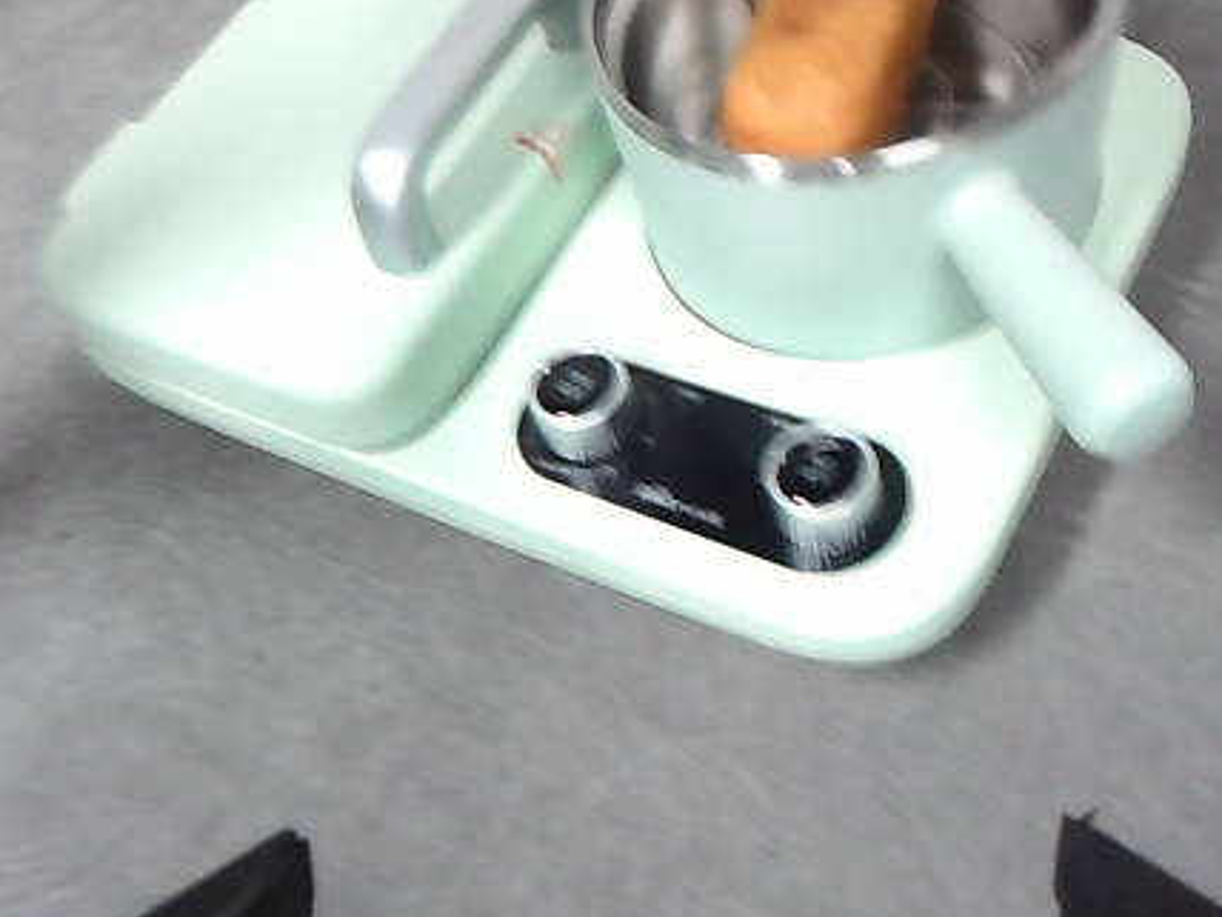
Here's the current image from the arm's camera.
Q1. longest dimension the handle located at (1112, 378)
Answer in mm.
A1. 86 mm

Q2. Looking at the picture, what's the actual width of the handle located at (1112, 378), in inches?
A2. 1.1 in

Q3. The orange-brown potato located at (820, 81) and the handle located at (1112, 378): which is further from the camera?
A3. The orange-brown potato

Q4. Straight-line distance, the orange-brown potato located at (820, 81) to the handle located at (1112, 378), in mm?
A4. 124 mm

